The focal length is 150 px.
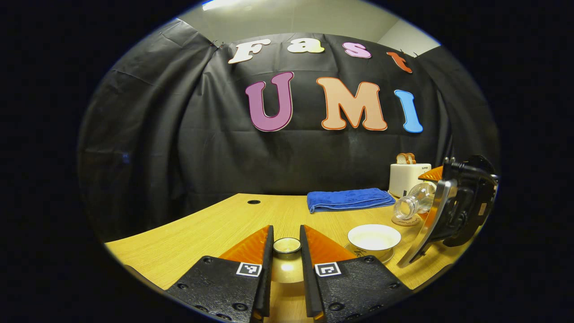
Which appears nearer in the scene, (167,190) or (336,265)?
(336,265)

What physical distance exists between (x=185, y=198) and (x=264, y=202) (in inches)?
14.39

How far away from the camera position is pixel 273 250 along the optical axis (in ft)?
0.33

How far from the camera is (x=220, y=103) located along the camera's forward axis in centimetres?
65.5

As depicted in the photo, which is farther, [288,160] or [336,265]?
[288,160]

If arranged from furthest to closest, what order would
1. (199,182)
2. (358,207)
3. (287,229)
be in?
(199,182) → (358,207) → (287,229)

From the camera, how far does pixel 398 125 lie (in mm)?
550

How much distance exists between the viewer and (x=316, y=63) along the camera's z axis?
62.6 cm

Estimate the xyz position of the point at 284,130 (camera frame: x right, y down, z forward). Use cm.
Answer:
(-1.1, -18.1, 68.1)

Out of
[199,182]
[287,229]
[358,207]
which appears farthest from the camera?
[199,182]

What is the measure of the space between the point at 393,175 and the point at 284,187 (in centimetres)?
54.8

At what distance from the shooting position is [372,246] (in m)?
0.13

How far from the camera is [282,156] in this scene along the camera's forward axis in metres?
0.69

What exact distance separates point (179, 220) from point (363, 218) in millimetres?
537

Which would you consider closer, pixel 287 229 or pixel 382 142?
pixel 287 229

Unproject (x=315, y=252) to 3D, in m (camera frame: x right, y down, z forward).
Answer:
(0.022, 0.077, 0.088)

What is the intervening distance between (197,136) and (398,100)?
1062mm

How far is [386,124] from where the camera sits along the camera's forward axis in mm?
568

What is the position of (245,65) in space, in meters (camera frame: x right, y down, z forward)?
(-0.258, -0.702, 0.681)

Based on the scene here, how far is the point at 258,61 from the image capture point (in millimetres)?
673

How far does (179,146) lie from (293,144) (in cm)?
53.0

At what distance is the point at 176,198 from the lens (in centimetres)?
46.7

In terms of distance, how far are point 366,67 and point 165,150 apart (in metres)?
1.14
